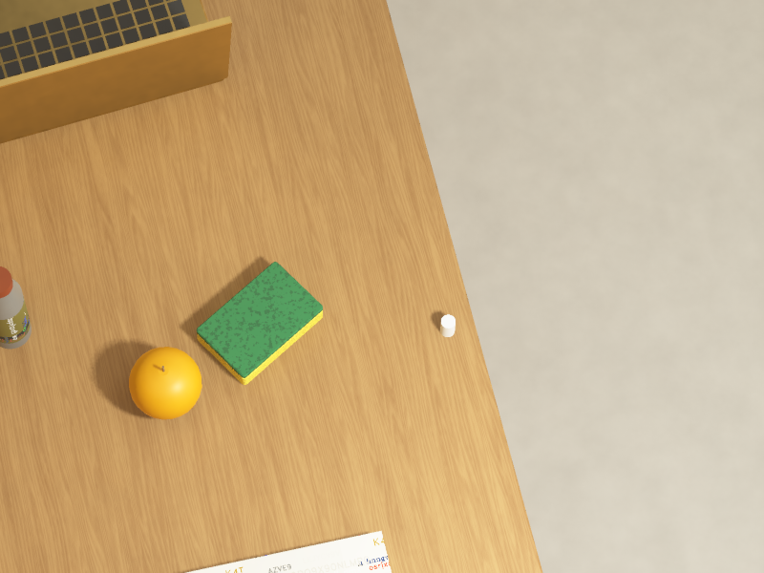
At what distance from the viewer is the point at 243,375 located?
2761 millimetres

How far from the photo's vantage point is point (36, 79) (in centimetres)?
271.5

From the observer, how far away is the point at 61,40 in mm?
2929

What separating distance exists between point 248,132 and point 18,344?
344 millimetres

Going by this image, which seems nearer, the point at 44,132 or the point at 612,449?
the point at 44,132

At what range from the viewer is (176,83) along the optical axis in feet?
9.449

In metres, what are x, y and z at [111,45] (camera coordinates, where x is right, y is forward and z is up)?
(-0.295, 2.927, 0.263)

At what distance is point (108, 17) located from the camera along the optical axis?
115.84 inches

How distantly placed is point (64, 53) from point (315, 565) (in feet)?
2.126

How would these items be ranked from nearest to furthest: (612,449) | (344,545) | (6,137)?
(344,545)
(6,137)
(612,449)

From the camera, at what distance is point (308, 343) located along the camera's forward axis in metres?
2.805

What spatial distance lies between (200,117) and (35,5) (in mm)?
225

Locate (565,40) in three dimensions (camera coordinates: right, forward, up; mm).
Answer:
(257, 3749, 343)

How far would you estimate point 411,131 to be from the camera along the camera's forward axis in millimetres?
2906

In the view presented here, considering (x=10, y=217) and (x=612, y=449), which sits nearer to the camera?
(x=10, y=217)

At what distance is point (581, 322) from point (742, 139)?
35.8 centimetres

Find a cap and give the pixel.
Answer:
[448, 326]

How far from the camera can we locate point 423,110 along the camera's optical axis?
3701 millimetres
